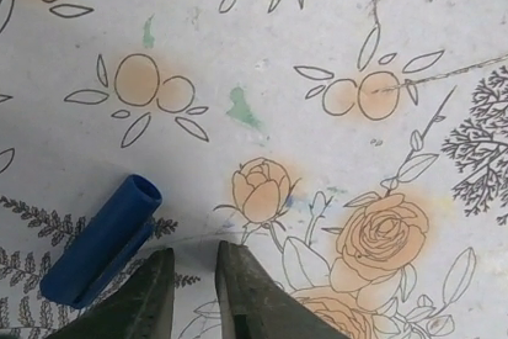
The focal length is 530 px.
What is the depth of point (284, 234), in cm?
15.0
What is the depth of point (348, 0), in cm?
12.4
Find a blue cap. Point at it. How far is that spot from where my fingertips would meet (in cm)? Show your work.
Where the fingertips would meet: pixel (200, 256), depth ≈ 14.9 cm
Blue cap: pixel (119, 227), depth ≈ 13.8 cm
Ahead = object depth - fingertip depth = 13.8 - 14.9 = -1.1 cm
Right of the fingertips ≈ -2.1 cm
Down from the fingertips ≈ -0.9 cm
Distance = √(ahead² + right² + down²) = √((-1.1)² + (-2.1)² + (-0.9)²) = 2.5 cm
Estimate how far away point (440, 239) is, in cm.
15.5
